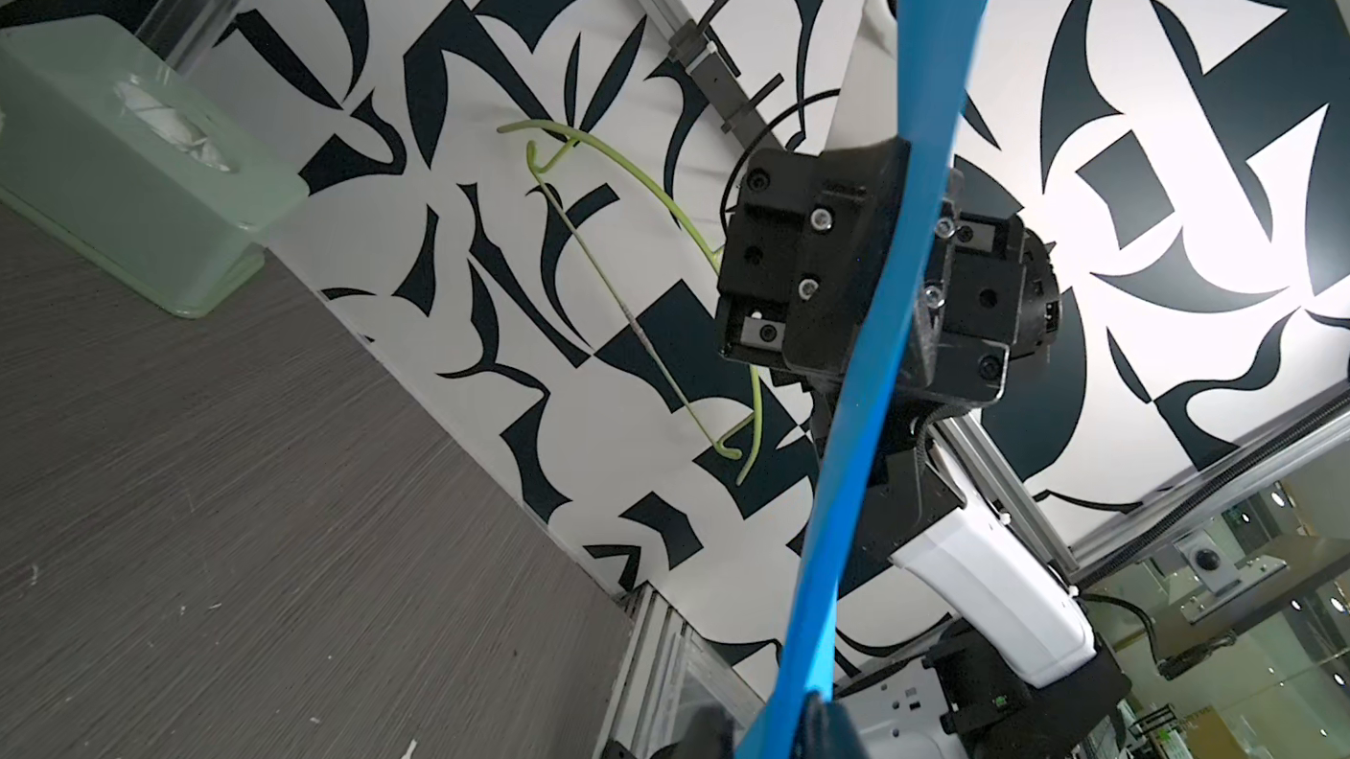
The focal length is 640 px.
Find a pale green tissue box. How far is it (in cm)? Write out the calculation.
Pixel: (120, 162)
Edge pixels: (65, 241), (176, 74)
Span in the image = √((176 − 65)² + (241 − 74)²) = 201 px
True span ≈ 15.3 cm
Distance = focal length × true span ÷ span in the image = 640 × 15.3 ÷ 201 = 48.7 cm
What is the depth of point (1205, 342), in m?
0.696
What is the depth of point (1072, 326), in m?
0.699
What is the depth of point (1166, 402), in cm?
72.1
